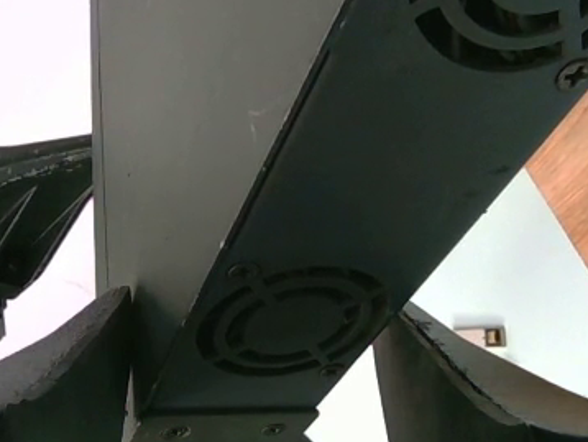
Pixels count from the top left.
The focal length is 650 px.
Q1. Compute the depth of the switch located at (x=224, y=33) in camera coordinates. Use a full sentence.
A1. As far as I can tell, the switch located at (x=224, y=33) is 0.115 metres from the camera.

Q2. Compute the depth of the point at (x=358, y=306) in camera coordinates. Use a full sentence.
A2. As far as I can tell, the point at (x=358, y=306) is 0.130 metres from the camera.

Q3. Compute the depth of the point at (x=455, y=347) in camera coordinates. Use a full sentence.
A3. As far as I can tell, the point at (x=455, y=347) is 0.102 metres from the camera.

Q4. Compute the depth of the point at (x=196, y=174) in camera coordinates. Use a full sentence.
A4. As far as I can tell, the point at (x=196, y=174) is 0.123 metres from the camera.

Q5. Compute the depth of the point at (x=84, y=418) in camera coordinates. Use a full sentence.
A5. As far as I can tell, the point at (x=84, y=418) is 0.096 metres from the camera.

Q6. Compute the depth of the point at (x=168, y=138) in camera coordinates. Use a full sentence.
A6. As far as I can tell, the point at (x=168, y=138) is 0.143 metres from the camera.

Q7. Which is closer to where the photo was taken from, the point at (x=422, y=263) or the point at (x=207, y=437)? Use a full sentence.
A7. Checking the point at (x=422, y=263) against the point at (x=207, y=437), the one with less depth is the point at (x=422, y=263).

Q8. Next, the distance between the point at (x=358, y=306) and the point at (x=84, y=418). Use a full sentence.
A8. The vector from the point at (x=358, y=306) to the point at (x=84, y=418) has a length of 0.057 metres.

